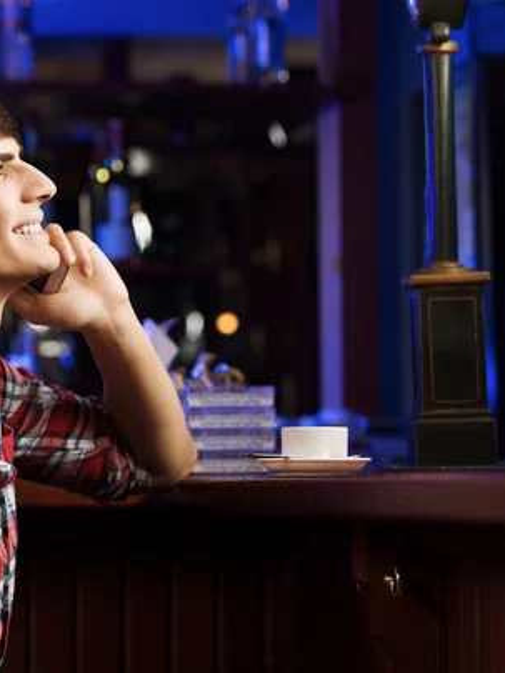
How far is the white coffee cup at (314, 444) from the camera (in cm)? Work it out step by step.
Edges: (280, 442), (348, 442)
Actual size ≈ 8.3 cm
Apparent size = 348 - 280 = 68 px
Focal length ≈ 1460 px
Distance = focal length · actual size / apparent size = 1460 · 8.3 / 68 = 178.2 cm
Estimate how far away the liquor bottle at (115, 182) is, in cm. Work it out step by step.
Edges: (108, 120), (124, 261)
Actual size ≈ 36.3 cm
Apparent size = √((124 - 108)² + (261 - 120)²) = 142 px
Distance = focal length · actual size / apparent size = 1460 · 36.3 / 142 = 373.2 cm
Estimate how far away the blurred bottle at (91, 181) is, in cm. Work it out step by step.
Edges: (99, 121), (90, 236)
Actual size ≈ 30.1 cm
Apparent size = √((99 - 90)² + (236 - 121)²) = 115 px
Distance = focal length · actual size / apparent size = 1460 · 30.1 / 115 = 382.1 cm
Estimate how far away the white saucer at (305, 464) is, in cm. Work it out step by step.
Edges: (255, 459), (371, 461)
Actual size ≈ 13.9 cm
Apparent size = √((371 - 255)² + (461 - 459)²) = 116 px
Distance = focal length · actual size / apparent size = 1460 · 13.9 / 116 = 174.9 cm
